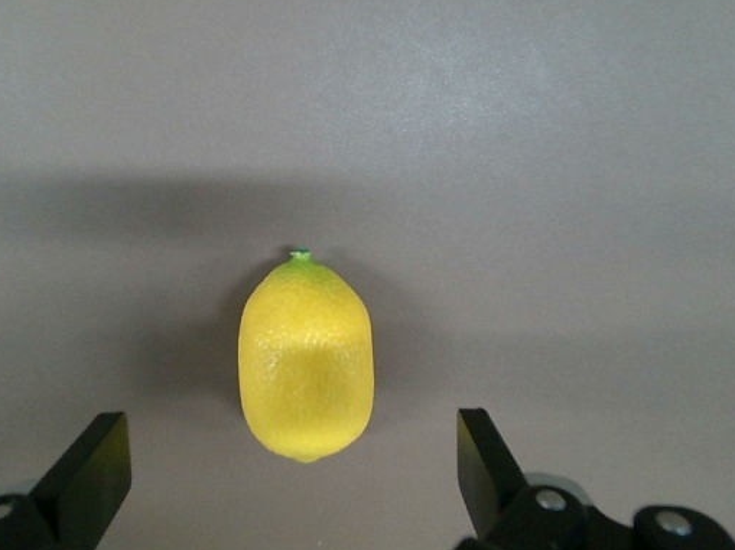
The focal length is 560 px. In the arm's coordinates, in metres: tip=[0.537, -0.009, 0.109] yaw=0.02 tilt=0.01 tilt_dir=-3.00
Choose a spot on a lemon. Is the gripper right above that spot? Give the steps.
Lemon: at (306, 334)
Where the gripper would land: (303, 349)
Offset right in the picture ≈ 0.001 m
Offset up in the picture ≈ 0.006 m
Picture right, in the arm's axes = (cos(yaw), sin(yaw)) = (cos(0.02), sin(0.02)) = (1.000, 0.020)
Picture up, in the arm's axes = (-sin(yaw), cos(yaw)) = (-0.020, 1.000)
Move = offset right × picture right + offset up × picture up = 0.001 × (1.000, 0.020) + 0.006 × (-0.020, 1.000) = (0.001, 0.006) m
Target = tip + move = (0.537, -0.009) + (0.001, 0.006) = (0.538, -0.003) m
Length of the move = √(0.001² + 0.006²) = 0.006 m
Lined up (within 0.02 m)? 0.006 < 0.02, so yes
